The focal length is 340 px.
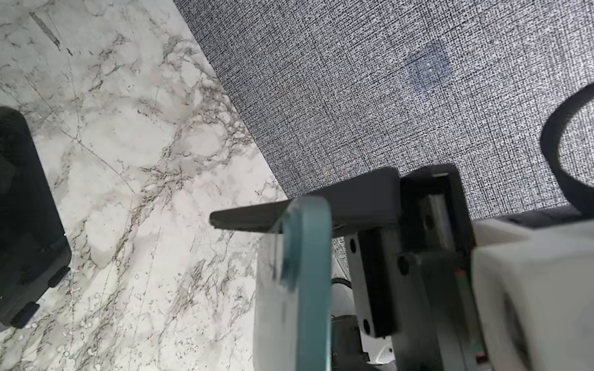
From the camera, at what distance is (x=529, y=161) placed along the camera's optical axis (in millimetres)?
685

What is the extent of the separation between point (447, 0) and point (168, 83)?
466mm

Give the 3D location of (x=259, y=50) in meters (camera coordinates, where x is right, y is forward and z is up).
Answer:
(-0.081, 0.711, 0.255)

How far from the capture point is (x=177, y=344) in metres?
0.405

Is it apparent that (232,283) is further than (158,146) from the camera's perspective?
Yes

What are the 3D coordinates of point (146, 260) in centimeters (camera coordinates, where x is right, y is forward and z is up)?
(-19.2, 40.5, -9.0)

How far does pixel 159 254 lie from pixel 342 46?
48.6cm

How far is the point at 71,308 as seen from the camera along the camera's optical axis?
1.023ft

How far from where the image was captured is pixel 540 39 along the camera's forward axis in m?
0.600

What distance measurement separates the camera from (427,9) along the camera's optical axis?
0.615m

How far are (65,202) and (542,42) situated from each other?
0.714 meters

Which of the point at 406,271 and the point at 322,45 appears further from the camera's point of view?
the point at 322,45

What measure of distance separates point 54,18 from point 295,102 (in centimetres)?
45.1

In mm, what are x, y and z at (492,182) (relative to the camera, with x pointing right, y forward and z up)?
(372, 717, 2)

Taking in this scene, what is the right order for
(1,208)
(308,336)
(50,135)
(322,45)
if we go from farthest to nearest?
(322,45) > (50,135) > (1,208) > (308,336)

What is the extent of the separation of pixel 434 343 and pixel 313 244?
0.267 ft

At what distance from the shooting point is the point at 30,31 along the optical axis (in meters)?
0.372

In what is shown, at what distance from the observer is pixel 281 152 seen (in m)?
0.804

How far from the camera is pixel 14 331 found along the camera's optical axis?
266 millimetres

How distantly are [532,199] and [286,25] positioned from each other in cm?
56.4

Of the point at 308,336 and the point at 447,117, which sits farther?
the point at 447,117

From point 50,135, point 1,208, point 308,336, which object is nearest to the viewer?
point 308,336

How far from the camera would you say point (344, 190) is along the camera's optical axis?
0.474ft
